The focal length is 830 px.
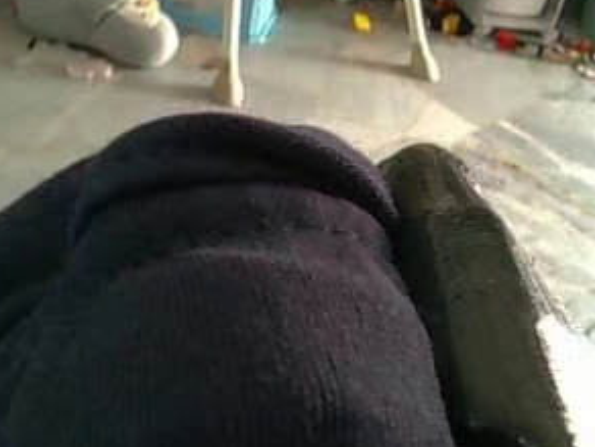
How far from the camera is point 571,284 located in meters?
1.407

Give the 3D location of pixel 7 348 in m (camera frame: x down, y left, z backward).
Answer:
(0.012, 0.029, -0.083)

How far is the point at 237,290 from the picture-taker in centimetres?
6.2

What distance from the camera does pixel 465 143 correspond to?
1704 millimetres

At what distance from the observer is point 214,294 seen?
0.062 metres

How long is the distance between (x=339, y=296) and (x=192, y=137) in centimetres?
2.1

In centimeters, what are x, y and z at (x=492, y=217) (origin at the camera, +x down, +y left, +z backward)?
(-0.1, -1.9, -8.2)

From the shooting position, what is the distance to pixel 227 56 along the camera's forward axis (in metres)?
1.652

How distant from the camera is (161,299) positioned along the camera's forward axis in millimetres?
63

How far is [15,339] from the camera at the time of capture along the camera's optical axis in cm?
8.2

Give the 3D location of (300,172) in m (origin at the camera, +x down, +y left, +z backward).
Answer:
(-0.005, 0.000, -0.076)

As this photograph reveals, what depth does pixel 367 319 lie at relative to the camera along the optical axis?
6.5 centimetres

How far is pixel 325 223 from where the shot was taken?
0.074 meters

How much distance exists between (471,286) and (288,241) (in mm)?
16

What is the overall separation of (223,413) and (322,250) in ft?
0.060
